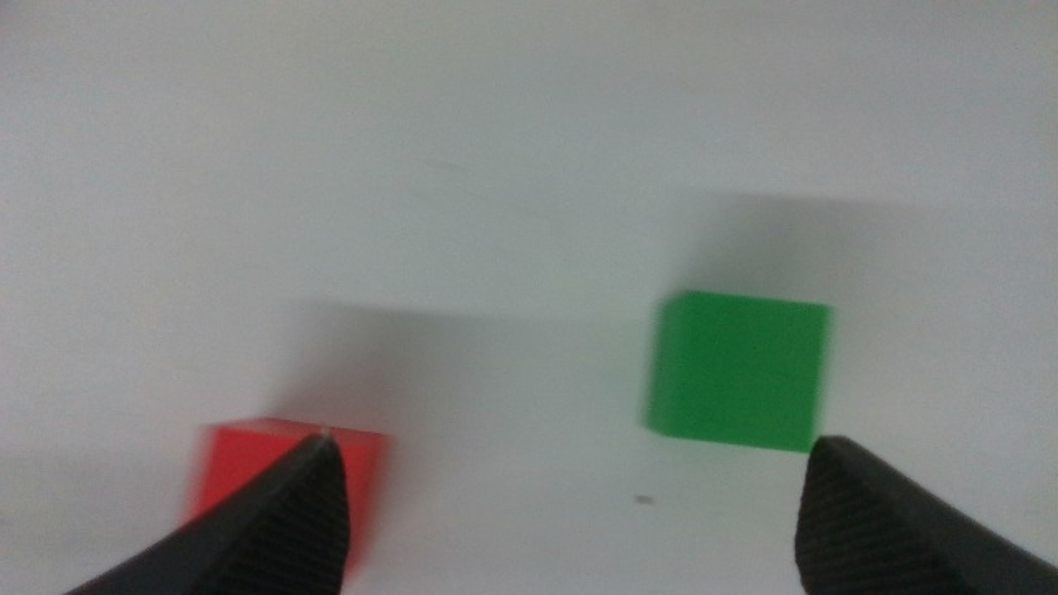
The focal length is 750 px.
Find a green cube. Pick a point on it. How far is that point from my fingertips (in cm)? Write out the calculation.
Where the fingertips would meet: pixel (564, 502), depth ~ 11.9 cm
Green cube: pixel (736, 382), depth ~ 24.4 cm
Ahead = object depth - fingertip depth = 24.4 - 11.9 = 12.5 cm
Right of the fingertips ~ 6.4 cm
Down from the fingertips ~ -0.5 cm
Distance = sqrt(ahead**2 + right**2 + down**2) = sqrt(12.5**2 + 6.4**2 + (-0.5)**2) = 14.1 cm
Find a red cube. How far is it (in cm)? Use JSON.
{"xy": [248, 443], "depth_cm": 23.7}
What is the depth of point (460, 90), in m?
0.314
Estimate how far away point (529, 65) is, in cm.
31.7
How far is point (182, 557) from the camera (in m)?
0.080
